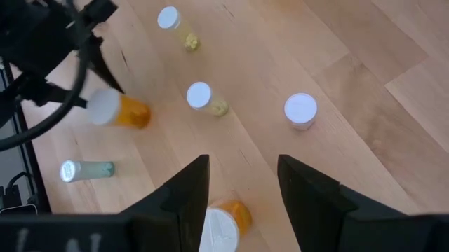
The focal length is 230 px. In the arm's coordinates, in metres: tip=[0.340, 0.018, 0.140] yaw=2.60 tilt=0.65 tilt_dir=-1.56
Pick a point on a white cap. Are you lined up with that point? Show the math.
White cap: pixel (169, 19)
Spot straight below the gripper: (283, 166)
Error right in the image ≈ -0.108 m
Error up in the image ≈ 0.159 m
Image right, in the arm's axes = (cos(yaw), sin(yaw)) = (cos(2.60), sin(2.60)) = (-0.857, 0.516)
Image up, in the arm's axes = (-sin(yaw), cos(yaw)) = (-0.516, -0.857)
Move = error right · image right + error up · image up = -0.108 · (-0.857, 0.516) + 0.159 · (-0.516, -0.857) = (0.011, -0.192) m
Target = tip + move = (0.340, 0.018) + (0.011, -0.192) = (0.351, -0.174) m
Distance to move = √(0.011² + (-0.192)²) = 0.192 m
Lined up (within 0.02 m)? 0.192 ≥ 0.02, so no
